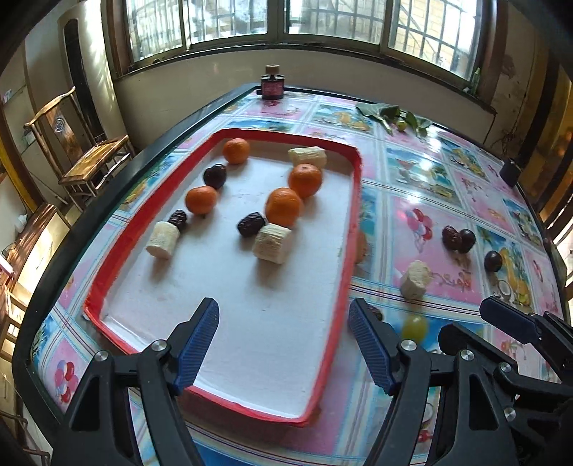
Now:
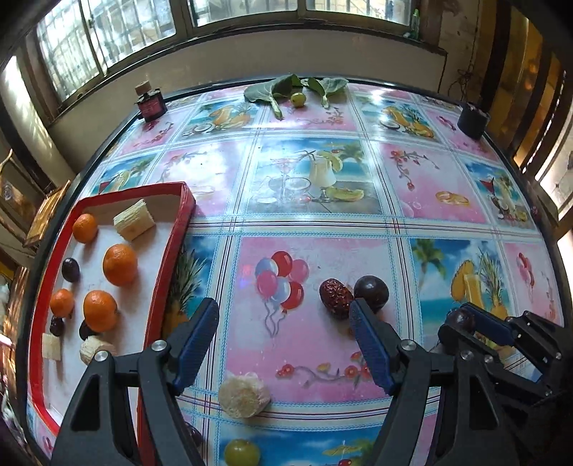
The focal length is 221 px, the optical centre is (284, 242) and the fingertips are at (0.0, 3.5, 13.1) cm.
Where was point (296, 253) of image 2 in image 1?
[424, 212]
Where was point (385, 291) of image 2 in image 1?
[473, 241]
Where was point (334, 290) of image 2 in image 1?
[453, 230]
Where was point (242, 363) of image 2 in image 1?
[404, 265]
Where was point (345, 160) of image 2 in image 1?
[438, 174]
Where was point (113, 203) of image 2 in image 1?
[269, 142]
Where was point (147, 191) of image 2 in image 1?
[315, 142]
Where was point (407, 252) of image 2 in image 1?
[476, 230]
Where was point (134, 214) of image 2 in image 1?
[314, 153]
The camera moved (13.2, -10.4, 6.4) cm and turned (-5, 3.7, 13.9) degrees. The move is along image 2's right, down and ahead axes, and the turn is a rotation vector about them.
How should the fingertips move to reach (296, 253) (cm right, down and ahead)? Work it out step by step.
Match in image 1: (424, 212)
Lens distortion: too large to triangulate
Depth ≈ 17.2 cm
Right of the camera = (x − centre x) × depth / focal length = (296 − 284) × 17.2 / 221 = 0.9 cm
Down from the camera = (y − centre y) × depth / focal length = (253 − 242) × 17.2 / 221 = 0.9 cm
From the fingertips = (right, down, depth) − fingertips = (0.9, 0.9, 17.2) − (0.0, 3.5, 13.1) = (0.9, -2.6, 4.1) cm
Between the fingers? no
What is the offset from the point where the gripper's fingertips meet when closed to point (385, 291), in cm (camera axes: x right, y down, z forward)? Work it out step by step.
Match in image 1: (473, 241)
Lens distortion: too large to triangulate
Depth ≈ 12.9 cm
Right of the camera ≈ 6.5 cm
Down from the camera ≈ 3.1 cm
From the fingertips = (right, down, depth) − fingertips = (6.5, 3.1, 12.9) − (0.0, 3.5, 13.1) = (6.5, -0.4, -0.2) cm
Between the fingers? no
